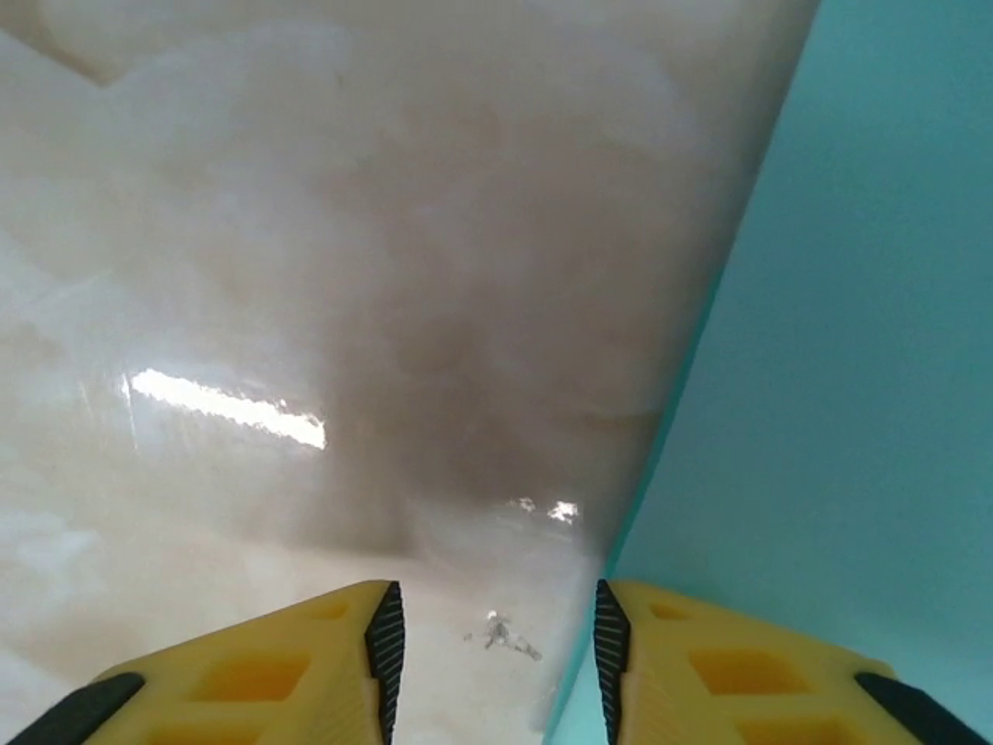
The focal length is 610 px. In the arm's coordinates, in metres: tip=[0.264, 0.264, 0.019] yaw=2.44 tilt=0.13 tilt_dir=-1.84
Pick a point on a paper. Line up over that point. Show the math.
Paper: pixel (838, 390)
Going straight down, the gripper lands at: (503, 563)
Error right in the image ≈ 0.051 m
Error up in the image ≈ 0.033 m
Image right, in the arm's axes = (cos(yaw), sin(yaw)) = (cos(2.44), sin(2.44)) = (-0.764, 0.645)
Image up, in the arm's axes = (-sin(yaw), cos(yaw)) = (-0.645, -0.764)
Move = error right · image right + error up · image up = 0.051 · (-0.764, 0.645) + 0.033 · (-0.645, -0.764) = (-0.060, 0.008) m
Goal = tip + move = (0.264, 0.264) + (-0.060, 0.008) = (0.204, 0.272) m
Distance to move = √((-0.060)² + 0.008²) = 0.061 m
Lined up before moving (within 0.02 m)? 0.061 ≥ 0.02, so no
